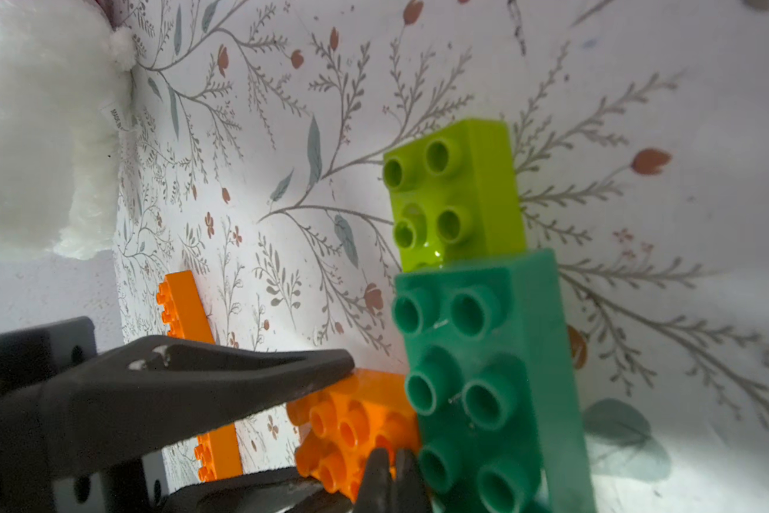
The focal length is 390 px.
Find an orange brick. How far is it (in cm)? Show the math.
Pixel: (180, 302)
Edges: (161, 318), (201, 305)
Apparent span = √((201 − 161)² + (318 − 305)²) = 42 px
True span ≈ 3.4 cm
Distance from the camera = focal length × true span / apparent span = 390 × 3.4 / 42 = 31.6 cm
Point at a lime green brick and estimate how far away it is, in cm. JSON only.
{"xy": [451, 174], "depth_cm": 9.1}
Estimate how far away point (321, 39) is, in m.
0.162
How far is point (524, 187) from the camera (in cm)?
10.9
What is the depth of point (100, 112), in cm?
34.1
